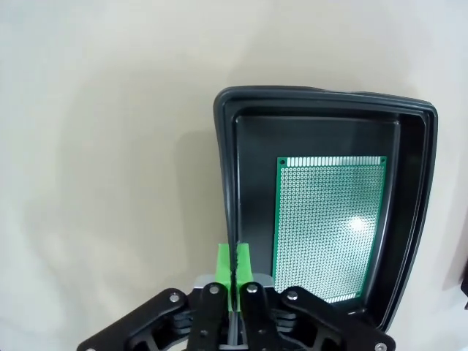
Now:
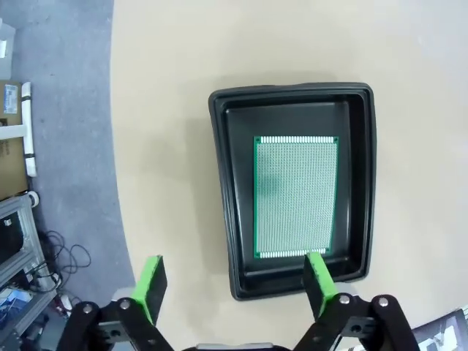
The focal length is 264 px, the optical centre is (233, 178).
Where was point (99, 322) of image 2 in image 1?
on the gripper
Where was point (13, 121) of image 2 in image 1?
out of view
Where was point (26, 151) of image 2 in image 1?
out of view
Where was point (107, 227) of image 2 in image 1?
hidden
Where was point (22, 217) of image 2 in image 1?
out of view
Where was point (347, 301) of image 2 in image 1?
on the gripper
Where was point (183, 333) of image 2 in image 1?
out of view
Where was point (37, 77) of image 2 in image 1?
out of view
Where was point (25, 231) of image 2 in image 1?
out of view
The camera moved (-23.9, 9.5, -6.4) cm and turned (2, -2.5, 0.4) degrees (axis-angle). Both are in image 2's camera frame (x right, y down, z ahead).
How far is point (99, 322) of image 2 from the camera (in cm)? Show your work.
Match in image 1: it moves with the camera, so can't triangulate
Depth by eye ≈ 8.6 cm
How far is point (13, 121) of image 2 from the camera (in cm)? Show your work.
Match in image 1: out of view, so can't triangulate
Depth by eye ≈ 95.1 cm
